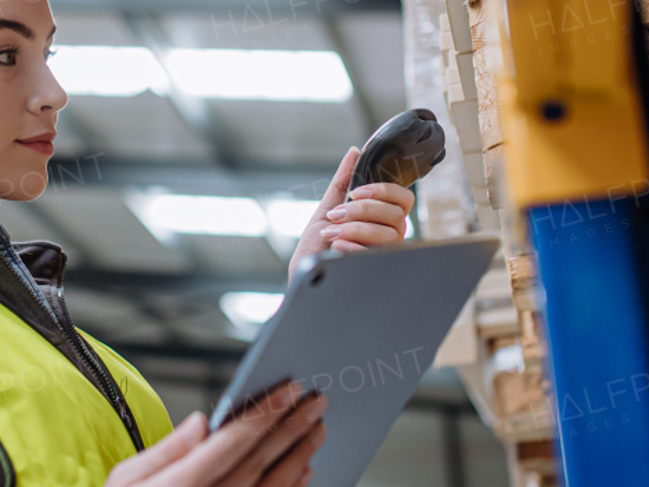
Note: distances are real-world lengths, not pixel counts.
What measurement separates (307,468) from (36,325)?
50 cm

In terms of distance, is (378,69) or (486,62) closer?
(486,62)

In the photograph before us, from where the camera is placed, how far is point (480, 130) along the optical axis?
8.00ft

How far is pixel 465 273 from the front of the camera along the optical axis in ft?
4.65

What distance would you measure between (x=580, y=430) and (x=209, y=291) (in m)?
16.7

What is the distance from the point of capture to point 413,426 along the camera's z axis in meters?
24.6

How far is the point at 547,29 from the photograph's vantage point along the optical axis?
4.03 feet

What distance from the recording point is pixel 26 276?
1791 mm

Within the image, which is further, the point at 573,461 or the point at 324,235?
the point at 324,235

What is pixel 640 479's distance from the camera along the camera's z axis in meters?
1.33

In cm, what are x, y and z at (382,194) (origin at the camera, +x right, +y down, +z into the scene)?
(8, -7, 183)

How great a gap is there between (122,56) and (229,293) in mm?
7357

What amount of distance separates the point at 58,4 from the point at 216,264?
8.26m

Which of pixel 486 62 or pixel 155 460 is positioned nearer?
pixel 155 460

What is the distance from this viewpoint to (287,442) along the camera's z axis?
4.29ft

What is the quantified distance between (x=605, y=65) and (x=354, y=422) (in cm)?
53

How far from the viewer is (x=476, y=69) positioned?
2244 millimetres

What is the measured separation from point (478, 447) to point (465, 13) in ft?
74.1

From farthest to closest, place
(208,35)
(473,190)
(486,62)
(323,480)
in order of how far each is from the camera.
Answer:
(208,35) > (473,190) > (486,62) > (323,480)

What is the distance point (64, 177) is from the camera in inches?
556

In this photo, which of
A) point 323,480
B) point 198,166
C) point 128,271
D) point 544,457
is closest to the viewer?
point 323,480

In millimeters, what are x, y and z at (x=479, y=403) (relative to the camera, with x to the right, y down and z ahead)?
(461, 477, 4250)

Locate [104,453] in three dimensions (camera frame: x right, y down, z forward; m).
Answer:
(-0.26, 0.24, 1.61)
